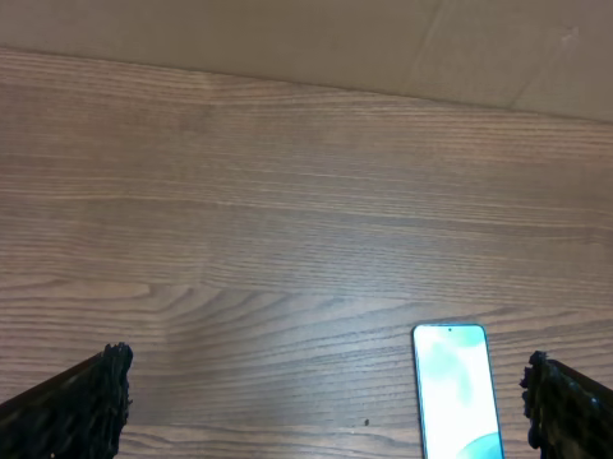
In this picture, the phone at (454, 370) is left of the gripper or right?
right

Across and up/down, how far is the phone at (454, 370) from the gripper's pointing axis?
right by 11.6 centimeters and down by 22.7 centimeters

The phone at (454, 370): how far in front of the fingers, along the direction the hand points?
23.1 centimeters

